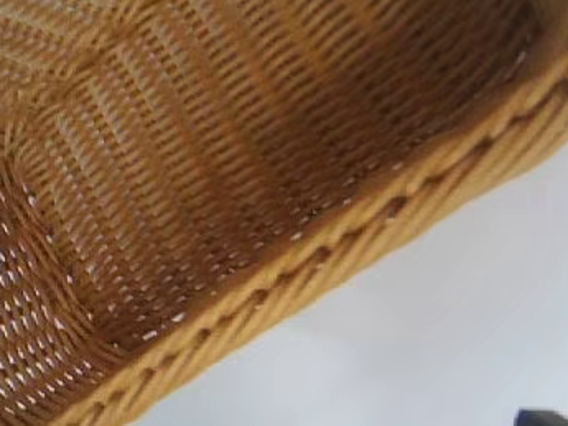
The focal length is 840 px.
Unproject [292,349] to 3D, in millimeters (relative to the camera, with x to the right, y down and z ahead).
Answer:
(3, 56, 347)

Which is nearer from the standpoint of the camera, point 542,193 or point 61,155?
point 542,193

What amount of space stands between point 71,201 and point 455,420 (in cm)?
19.6

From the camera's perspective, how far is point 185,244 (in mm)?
368

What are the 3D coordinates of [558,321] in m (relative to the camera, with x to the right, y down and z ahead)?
(0.090, 0.036, 0.287)

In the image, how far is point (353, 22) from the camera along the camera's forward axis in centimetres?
32.5

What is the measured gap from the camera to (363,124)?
0.321m

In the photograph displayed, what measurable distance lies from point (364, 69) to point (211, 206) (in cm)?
8.8

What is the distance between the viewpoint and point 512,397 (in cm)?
29.6

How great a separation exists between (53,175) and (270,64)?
0.120 m

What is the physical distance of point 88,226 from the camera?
385mm

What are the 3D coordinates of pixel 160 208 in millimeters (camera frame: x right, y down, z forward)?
(-55, -2, 376)

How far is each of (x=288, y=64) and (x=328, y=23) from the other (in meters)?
0.023

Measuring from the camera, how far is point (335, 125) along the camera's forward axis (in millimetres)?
328

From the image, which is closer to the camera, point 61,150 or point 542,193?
point 542,193

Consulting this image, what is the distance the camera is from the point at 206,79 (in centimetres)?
36.3

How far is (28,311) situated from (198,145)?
102 millimetres

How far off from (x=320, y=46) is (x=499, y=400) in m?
0.147

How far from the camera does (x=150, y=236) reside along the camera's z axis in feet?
1.240

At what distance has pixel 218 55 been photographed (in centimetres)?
36.0
